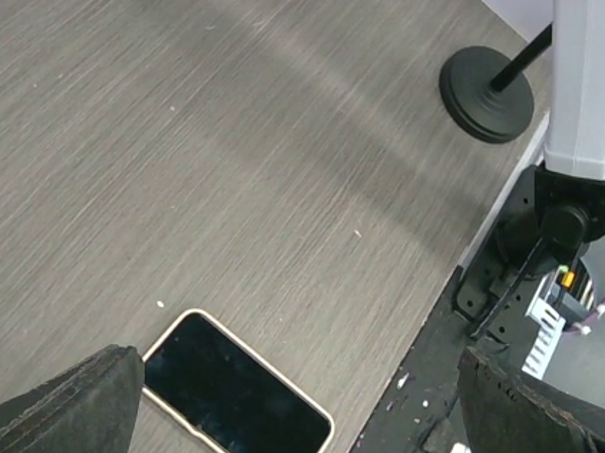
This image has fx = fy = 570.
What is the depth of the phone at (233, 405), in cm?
41.8
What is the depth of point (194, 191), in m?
0.466
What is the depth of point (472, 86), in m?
0.585
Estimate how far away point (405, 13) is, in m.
0.602
